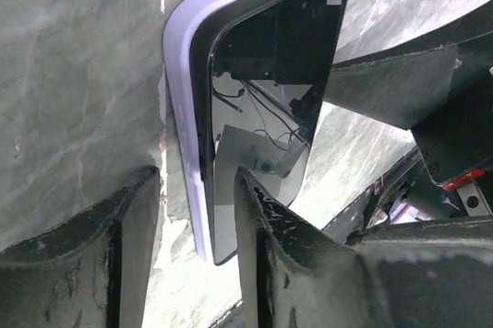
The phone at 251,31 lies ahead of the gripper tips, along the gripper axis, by 0.018 metres.
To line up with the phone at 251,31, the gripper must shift right.
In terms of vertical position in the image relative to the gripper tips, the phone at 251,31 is further up.
